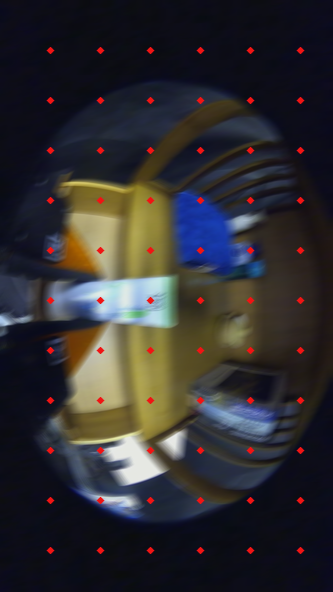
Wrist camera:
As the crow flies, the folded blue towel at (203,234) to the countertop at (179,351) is 22.6 cm.
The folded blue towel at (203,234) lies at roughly 25.2 cm from the camera.
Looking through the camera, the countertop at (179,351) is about 27.3 cm away.
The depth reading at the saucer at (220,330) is 34.3 cm.
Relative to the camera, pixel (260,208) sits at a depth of 22.6 cm.
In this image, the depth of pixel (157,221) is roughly 25.3 cm.
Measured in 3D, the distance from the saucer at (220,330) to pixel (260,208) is 32.6 cm.
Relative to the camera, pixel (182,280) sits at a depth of 28.2 cm.
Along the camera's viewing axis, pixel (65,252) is 7.4 cm out.
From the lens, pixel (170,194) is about 26.1 cm away.
